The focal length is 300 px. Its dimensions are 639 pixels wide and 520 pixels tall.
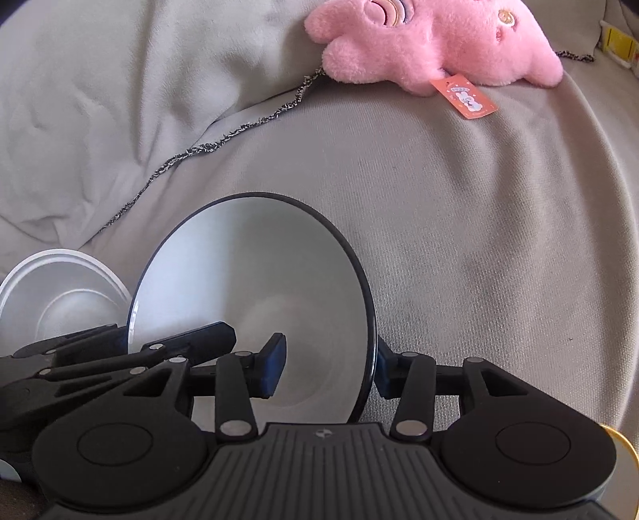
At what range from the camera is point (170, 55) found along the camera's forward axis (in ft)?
0.680

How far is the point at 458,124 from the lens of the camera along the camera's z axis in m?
0.194

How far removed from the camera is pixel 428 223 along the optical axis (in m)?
0.181

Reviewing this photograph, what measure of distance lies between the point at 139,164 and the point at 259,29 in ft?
0.700

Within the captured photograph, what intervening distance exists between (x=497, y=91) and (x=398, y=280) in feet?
0.674

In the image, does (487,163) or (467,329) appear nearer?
(467,329)

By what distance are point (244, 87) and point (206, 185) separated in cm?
11.7

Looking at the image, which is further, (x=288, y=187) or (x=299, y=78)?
(x=299, y=78)

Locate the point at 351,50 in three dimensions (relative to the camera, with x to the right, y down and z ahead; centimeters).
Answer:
(2.4, -18.8, 20.4)

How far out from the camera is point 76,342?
0.428 ft

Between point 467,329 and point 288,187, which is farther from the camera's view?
point 288,187

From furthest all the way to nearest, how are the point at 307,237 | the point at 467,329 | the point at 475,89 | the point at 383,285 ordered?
the point at 475,89
the point at 383,285
the point at 467,329
the point at 307,237

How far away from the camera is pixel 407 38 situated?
7.16 inches

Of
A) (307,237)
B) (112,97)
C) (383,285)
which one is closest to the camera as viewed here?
(307,237)

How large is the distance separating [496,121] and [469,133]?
0.104ft

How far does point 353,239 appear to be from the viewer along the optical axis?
0.193m

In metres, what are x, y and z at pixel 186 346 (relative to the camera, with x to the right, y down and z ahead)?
(-0.072, 0.039, 0.139)

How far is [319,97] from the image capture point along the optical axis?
0.863 ft

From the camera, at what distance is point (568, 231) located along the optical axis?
0.146 m

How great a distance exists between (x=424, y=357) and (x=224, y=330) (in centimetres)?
10.7

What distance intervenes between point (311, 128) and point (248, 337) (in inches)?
7.41

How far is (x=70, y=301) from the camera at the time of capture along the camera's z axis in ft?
0.601

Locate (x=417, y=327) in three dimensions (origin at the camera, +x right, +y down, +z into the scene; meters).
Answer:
(0.054, 0.032, 0.162)
